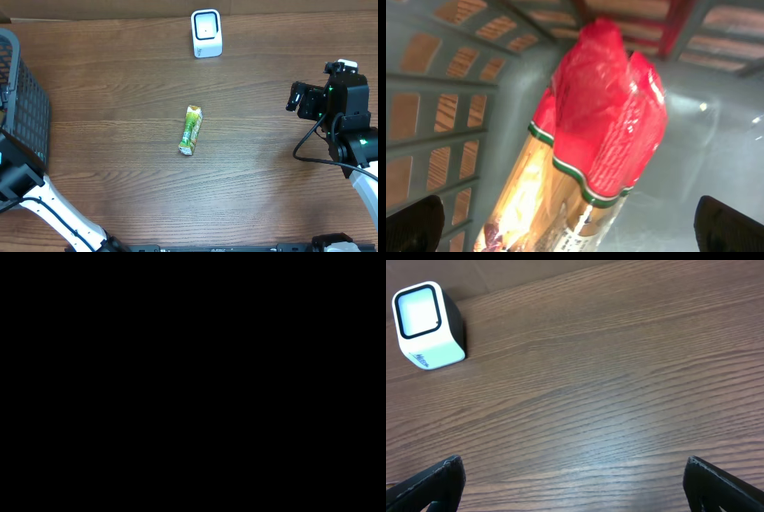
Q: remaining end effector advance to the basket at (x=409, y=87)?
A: Approximately 3.3 cm
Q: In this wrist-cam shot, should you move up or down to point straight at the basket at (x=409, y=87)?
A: Up
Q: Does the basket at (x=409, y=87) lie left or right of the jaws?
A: Left
